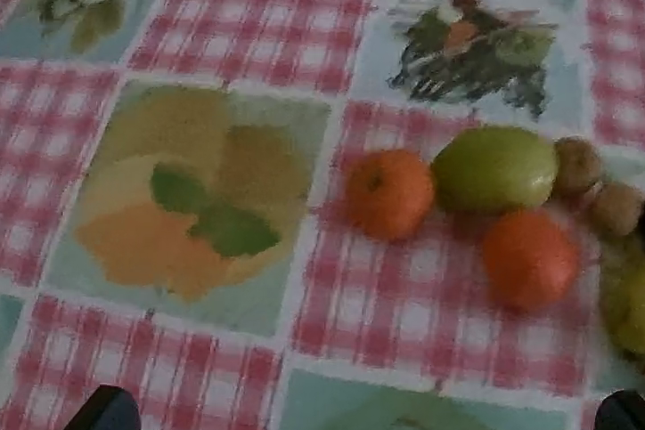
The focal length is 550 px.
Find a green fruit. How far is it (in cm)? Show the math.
Location: (488, 167)
Edges: (432, 169), (557, 169)
Span in the image = 557 - 432 = 125 px
Real span: about 5.1 cm
Depth = focal length * real span / span in the image = 550 * 5.1 / 125 = 22.4 cm
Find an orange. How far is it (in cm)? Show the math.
Location: (528, 255)
Edges: (517, 210), (545, 305)
Span in the image = sqrt((545 - 517)^2 + (305 - 210)^2) = 99 px
Real span: about 3.7 cm
Depth = focal length * real span / span in the image = 550 * 3.7 / 99 = 20.6 cm
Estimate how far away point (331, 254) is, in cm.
22.7
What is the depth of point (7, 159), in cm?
24.5
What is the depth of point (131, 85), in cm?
26.0
